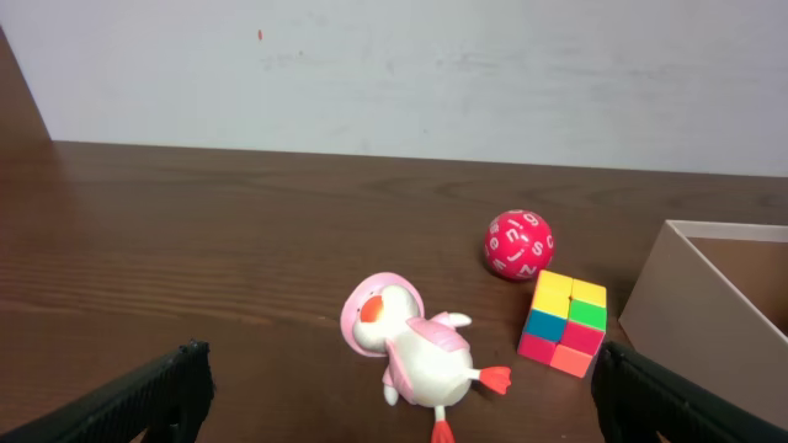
Would moving the gripper right in the camera's view bring it closer to the colour cube located at 562,337?
=> yes
If you read the image row by row starting at the top edge, which of the red toy or the colour cube located at 562,337 comes up first?
=> the red toy
